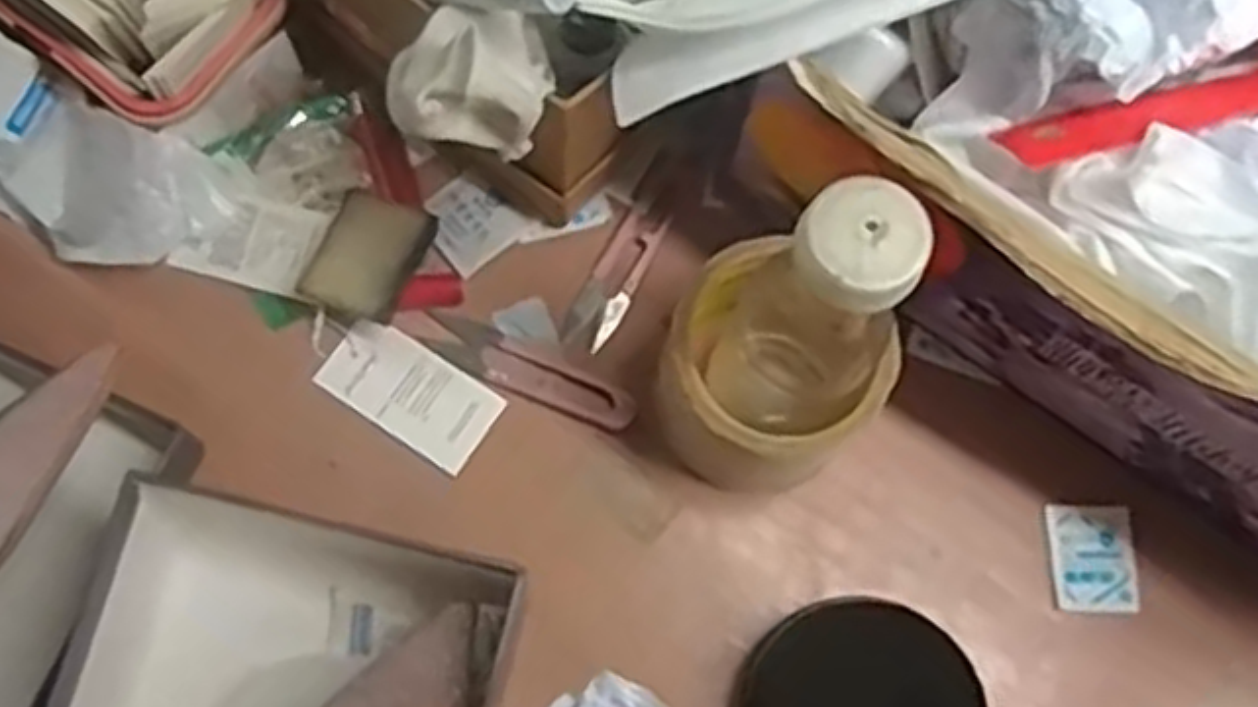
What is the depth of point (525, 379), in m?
0.558
